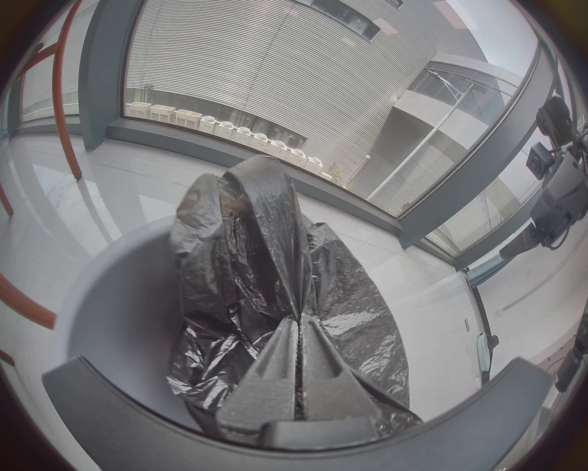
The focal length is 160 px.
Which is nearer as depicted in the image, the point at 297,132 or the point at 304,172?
the point at 297,132

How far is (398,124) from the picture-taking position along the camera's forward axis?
0.445m

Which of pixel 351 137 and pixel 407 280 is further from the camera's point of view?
pixel 407 280

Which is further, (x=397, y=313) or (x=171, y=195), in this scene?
(x=397, y=313)

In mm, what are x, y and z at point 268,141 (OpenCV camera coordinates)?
(-86, -327, 504)

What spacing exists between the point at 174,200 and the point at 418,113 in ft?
2.757

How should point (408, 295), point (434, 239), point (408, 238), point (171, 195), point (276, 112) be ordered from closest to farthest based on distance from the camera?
point (171, 195), point (276, 112), point (408, 295), point (408, 238), point (434, 239)

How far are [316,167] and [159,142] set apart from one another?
0.575 meters

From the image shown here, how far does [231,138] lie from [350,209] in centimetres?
55.4

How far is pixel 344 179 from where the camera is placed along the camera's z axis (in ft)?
2.089

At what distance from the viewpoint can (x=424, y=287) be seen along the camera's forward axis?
27.19 inches

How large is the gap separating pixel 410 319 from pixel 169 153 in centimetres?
105.5

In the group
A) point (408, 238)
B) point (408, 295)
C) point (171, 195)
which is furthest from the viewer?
point (408, 238)

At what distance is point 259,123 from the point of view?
449 mm

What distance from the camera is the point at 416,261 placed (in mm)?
813

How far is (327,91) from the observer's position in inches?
14.92

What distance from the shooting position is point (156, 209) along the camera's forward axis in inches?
11.86

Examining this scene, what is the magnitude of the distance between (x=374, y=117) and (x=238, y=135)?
1.552 ft

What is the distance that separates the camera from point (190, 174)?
406 mm

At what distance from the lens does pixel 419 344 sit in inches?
17.43

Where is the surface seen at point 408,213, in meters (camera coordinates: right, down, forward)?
(0.651, -0.124, 0.780)

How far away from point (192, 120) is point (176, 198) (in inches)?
12.13

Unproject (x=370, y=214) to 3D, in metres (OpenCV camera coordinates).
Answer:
(0.364, -0.098, 0.703)
